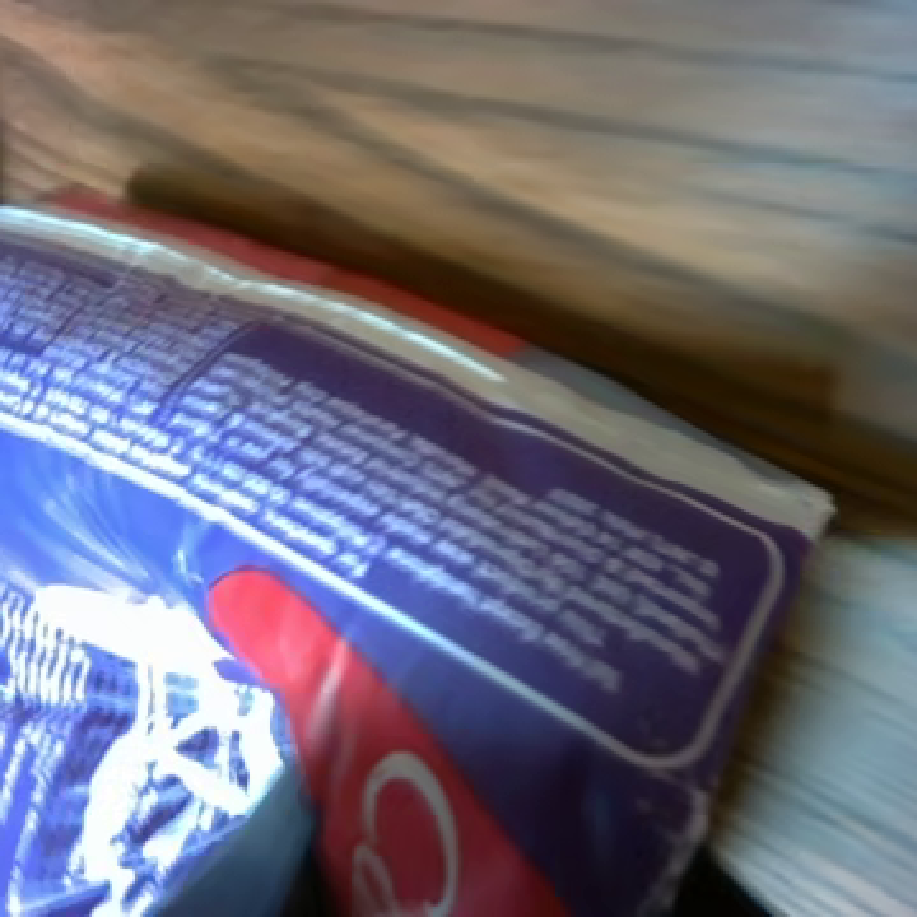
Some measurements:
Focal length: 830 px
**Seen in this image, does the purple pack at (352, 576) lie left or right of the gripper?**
Left

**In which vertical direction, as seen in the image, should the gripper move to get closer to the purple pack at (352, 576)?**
Up

